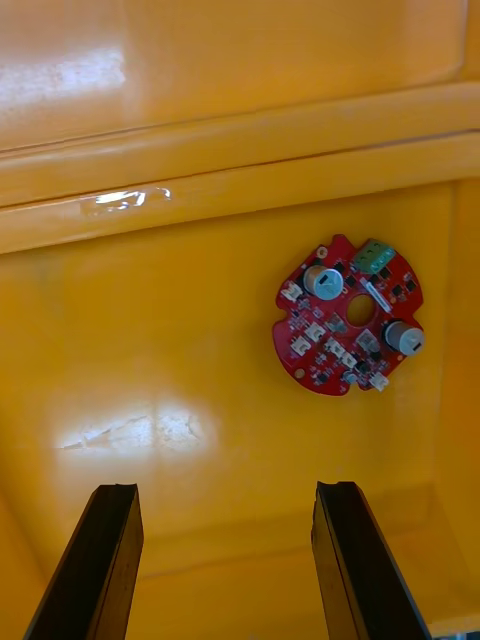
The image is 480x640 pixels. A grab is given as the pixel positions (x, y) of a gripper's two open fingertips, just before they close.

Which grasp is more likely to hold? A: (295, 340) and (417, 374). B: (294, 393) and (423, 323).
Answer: B

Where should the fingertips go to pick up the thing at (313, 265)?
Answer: [[263, 319], [417, 309]]

